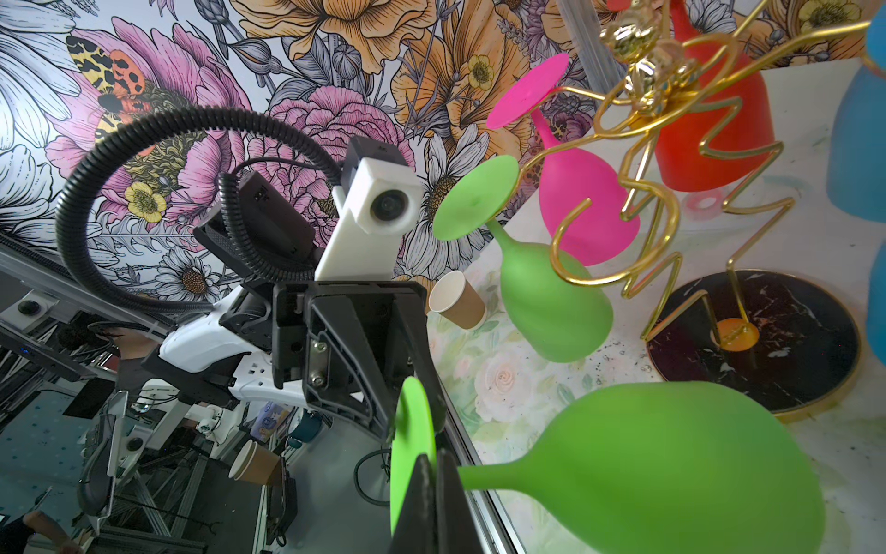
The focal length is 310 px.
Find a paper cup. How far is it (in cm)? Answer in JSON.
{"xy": [453, 301], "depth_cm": 55.1}
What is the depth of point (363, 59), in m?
0.572
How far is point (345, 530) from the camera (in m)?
0.559
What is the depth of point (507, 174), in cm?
21.1
